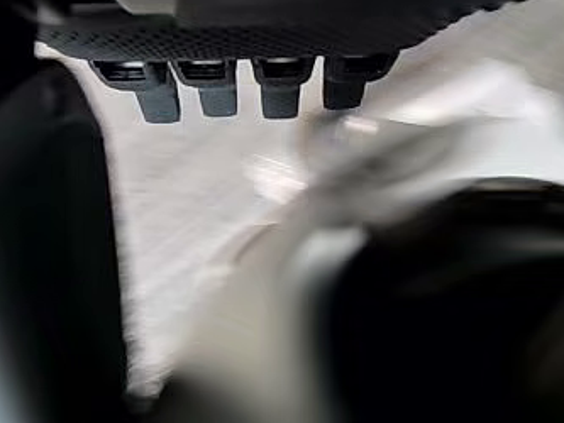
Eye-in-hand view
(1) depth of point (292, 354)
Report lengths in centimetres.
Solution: Approximately 8.5 cm.
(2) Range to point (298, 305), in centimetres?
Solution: Approximately 9.5 cm.
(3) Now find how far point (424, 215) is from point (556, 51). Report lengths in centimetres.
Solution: Approximately 61.1 cm.
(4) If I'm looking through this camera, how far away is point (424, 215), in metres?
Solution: Approximately 0.123 m.
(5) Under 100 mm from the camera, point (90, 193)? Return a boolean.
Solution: True
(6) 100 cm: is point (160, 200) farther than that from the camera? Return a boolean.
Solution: False
